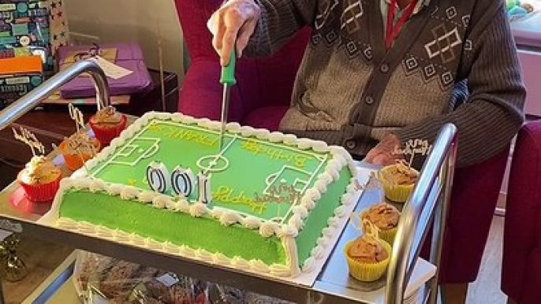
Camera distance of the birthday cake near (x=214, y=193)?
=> 78.1 inches
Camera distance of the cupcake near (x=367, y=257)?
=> 73.7 inches
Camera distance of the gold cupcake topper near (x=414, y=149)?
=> 83.8 inches
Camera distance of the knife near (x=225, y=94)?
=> 81.3 inches
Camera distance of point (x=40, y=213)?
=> 80.0 inches
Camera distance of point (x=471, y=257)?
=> 98.0 inches
